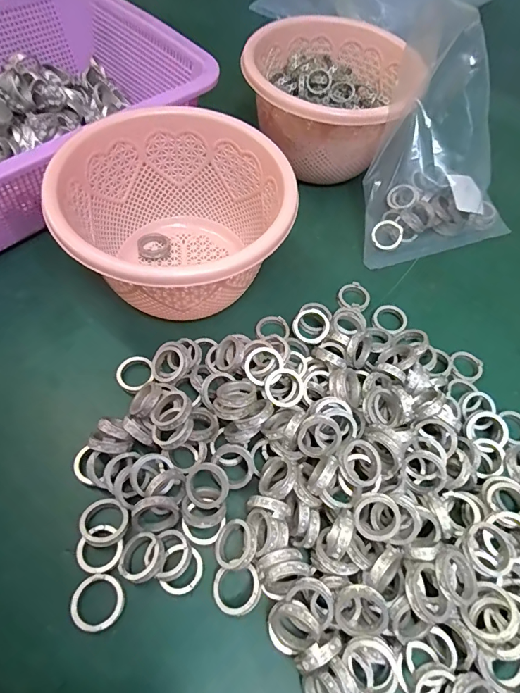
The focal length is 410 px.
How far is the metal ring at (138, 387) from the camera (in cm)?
27.7
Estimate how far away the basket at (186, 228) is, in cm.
28.9
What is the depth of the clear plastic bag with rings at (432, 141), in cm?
32.2
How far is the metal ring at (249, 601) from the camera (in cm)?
21.7
